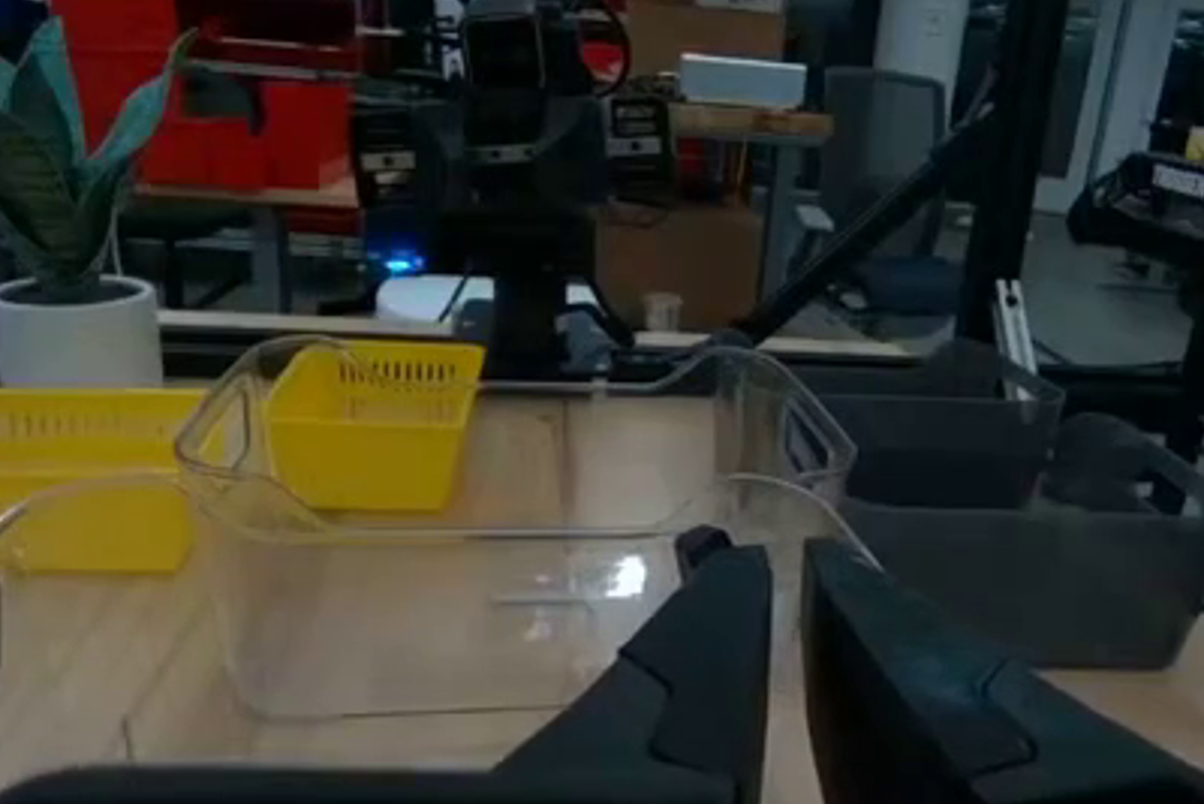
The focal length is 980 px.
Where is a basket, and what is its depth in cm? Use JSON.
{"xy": [374, 398], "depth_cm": 65.5}
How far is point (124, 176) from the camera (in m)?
0.65
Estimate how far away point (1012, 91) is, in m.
0.74
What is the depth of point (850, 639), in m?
0.08
